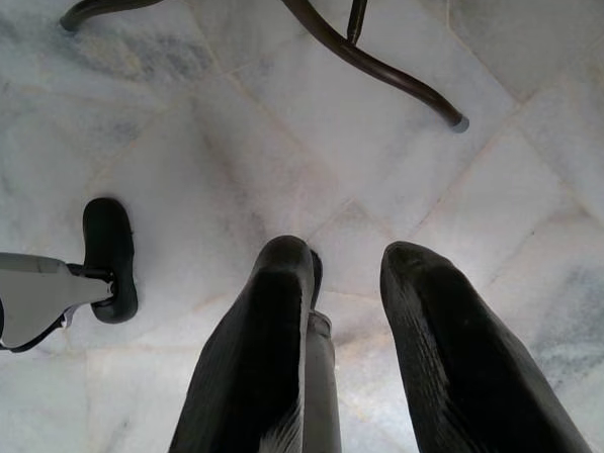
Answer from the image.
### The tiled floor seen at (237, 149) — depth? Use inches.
Around 25.8in.

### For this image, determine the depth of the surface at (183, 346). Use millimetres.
Around 666mm.

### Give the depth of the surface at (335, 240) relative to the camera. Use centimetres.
65.5cm.

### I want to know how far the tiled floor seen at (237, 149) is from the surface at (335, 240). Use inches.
I'd say 8.4in.

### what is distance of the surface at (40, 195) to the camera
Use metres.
Somewhere near 0.665m.

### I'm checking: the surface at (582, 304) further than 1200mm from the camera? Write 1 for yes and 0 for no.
0

